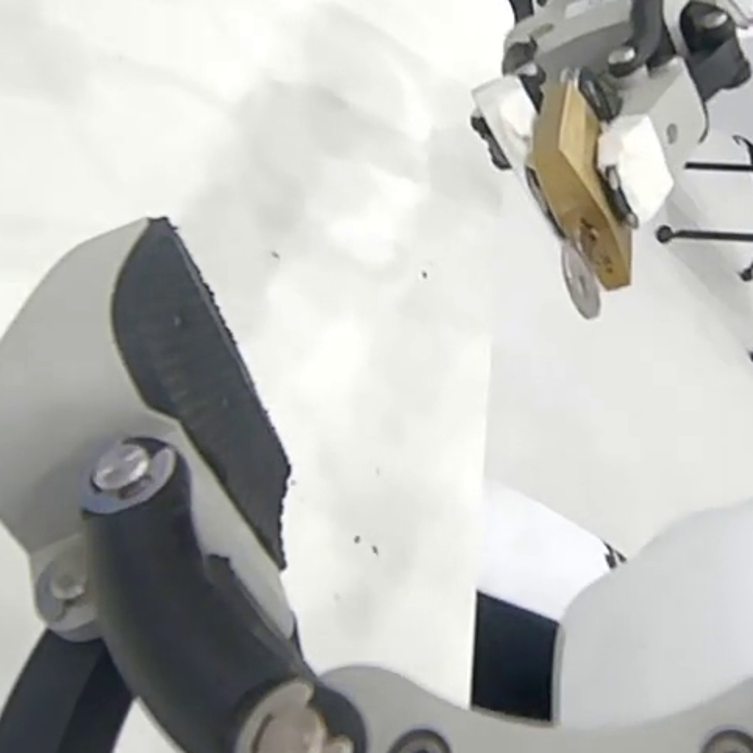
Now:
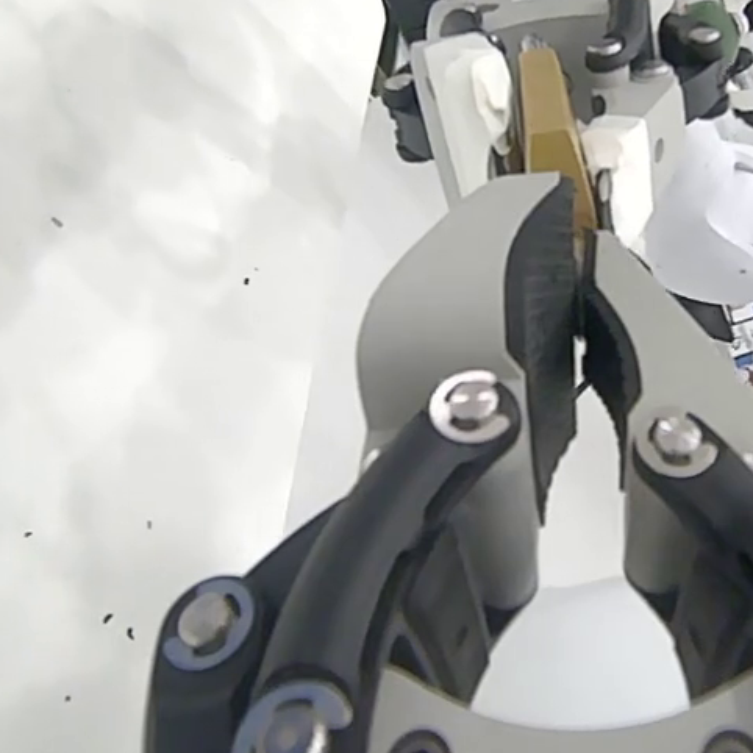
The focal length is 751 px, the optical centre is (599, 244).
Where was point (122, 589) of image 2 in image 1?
[365, 518]
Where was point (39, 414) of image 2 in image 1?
[287, 397]
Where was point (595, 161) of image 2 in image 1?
[605, 160]
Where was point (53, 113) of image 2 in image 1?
[258, 172]
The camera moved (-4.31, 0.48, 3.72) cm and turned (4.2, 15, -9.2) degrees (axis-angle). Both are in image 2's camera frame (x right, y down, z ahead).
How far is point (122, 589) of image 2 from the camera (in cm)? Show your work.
In image 1: (365, 518)
Lens distortion: too large to triangulate
Depth ≈ 22.0 cm
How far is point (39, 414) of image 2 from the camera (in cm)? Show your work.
In image 1: (287, 397)
Lens distortion: too large to triangulate
Depth ≈ 21.3 cm
